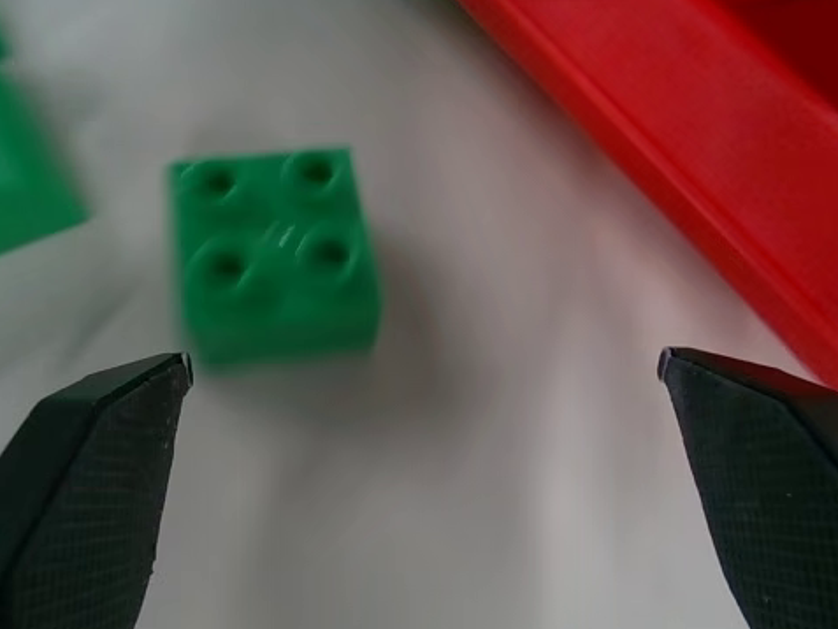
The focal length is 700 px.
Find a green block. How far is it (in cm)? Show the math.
Position in the image: (278, 273)
Endpoints: (267, 155), (287, 358)
Span in the image = sqrt((287 - 267)^2 + (358 - 155)^2) = 204 px
True span: about 3.7 cm
Distance from the camera = focal length * true span / span in the image = 700 * 3.7 / 204 = 12.7 cm
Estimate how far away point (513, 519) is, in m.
0.12
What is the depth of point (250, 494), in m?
0.12
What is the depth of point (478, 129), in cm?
15.9
